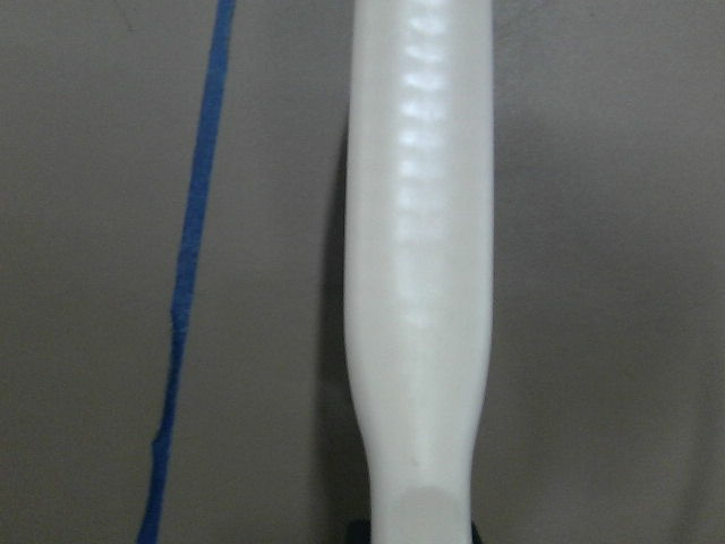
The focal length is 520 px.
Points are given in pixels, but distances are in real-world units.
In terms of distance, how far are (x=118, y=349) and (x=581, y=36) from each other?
0.263 metres

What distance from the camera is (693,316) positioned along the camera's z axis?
0.772 ft

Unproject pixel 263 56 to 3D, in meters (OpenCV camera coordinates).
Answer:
(-0.048, -0.102, 0.249)

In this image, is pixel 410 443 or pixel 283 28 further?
pixel 283 28

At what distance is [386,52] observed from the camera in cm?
13.9

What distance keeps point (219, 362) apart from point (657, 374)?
20.3 centimetres

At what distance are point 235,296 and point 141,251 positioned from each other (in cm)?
5.1

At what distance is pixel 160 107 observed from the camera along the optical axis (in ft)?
0.829

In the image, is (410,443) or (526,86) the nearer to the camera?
(410,443)

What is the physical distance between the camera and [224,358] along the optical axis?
0.251 metres

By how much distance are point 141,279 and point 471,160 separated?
0.599 ft

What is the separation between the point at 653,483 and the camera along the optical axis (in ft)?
0.777

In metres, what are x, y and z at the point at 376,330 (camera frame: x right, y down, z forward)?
(0.003, 0.015, 0.129)

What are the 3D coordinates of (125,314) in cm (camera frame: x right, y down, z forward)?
(-11.6, 2.2, 25.5)

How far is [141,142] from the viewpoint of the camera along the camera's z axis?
0.832ft

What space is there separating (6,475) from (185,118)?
19.9cm

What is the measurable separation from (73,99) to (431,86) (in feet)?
0.666

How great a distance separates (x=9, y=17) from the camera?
258 millimetres

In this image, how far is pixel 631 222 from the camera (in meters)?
0.237

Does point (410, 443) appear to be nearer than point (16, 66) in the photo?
Yes

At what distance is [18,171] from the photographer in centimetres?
25.8

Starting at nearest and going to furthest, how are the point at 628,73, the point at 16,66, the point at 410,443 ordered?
the point at 410,443 → the point at 628,73 → the point at 16,66

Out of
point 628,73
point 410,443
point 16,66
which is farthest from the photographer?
point 16,66
